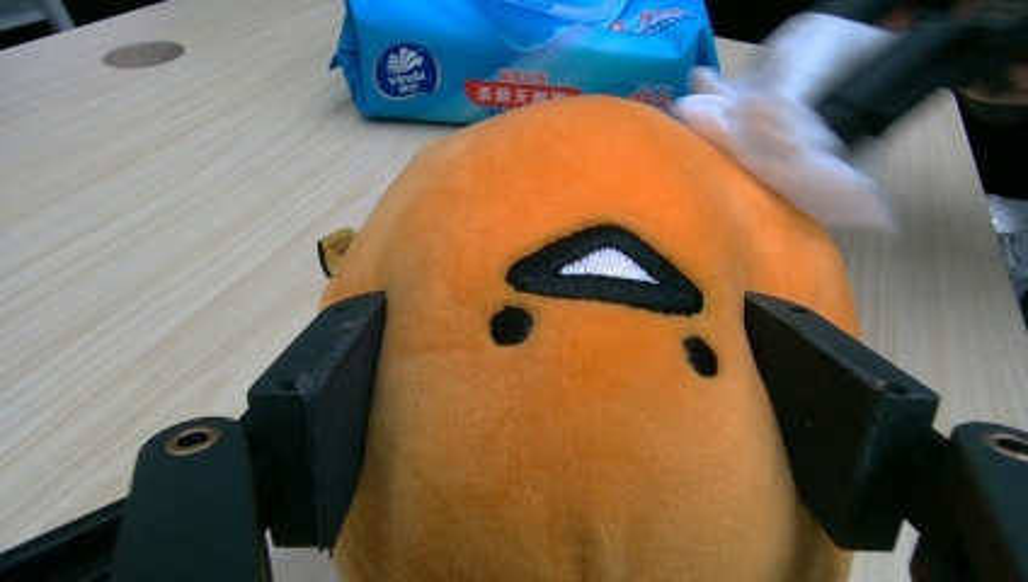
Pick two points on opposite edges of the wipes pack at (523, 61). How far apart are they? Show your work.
Physical span ≈ 20.2 cm
Opposite edges: (333, 61), (716, 61)
Span in pixels = 716 - 333 = 383 px
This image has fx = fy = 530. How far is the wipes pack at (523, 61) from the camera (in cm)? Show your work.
Distance from the camera = focal length * physical span / span in pixels = 530 * 20.2 / 383 = 28.0 cm
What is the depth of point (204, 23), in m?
0.407
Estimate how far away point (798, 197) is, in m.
0.115
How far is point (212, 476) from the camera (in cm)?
5.7
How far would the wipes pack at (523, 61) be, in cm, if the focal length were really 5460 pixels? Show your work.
Distance from the camera = focal length * physical span / span in pixels = 5460 * 20.2 / 383 = 288.0 cm
